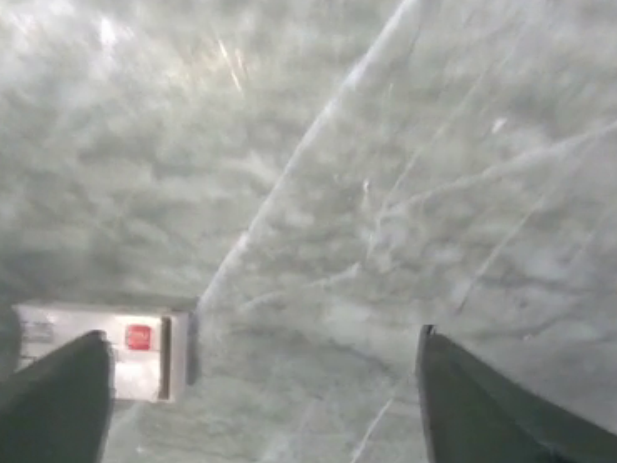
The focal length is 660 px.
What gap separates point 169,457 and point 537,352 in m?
0.139

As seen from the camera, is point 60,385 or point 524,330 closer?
point 60,385

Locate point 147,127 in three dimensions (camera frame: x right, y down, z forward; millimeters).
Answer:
(-56, -36, 230)

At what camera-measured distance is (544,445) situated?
0.270ft

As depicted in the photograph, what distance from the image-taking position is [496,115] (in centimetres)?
22.2

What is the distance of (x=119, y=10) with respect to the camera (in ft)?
0.744

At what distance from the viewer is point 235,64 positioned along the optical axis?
0.226 meters

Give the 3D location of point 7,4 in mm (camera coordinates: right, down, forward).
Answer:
(-105, -80, 229)

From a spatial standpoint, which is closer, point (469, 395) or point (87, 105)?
point (469, 395)

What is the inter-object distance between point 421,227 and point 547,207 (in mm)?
43

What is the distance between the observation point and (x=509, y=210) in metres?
0.224

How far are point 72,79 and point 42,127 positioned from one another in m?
0.020

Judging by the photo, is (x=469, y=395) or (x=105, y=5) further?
(x=105, y=5)

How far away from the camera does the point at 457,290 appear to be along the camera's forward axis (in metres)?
0.228

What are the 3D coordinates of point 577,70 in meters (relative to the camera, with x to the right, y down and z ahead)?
(0.088, -0.052, 0.219)

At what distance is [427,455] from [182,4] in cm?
18.0

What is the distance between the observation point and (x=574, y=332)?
0.227 meters

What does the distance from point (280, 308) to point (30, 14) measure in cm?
13.5

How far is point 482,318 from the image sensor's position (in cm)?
22.8

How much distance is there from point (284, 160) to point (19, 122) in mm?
96

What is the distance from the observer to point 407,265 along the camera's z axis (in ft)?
0.748
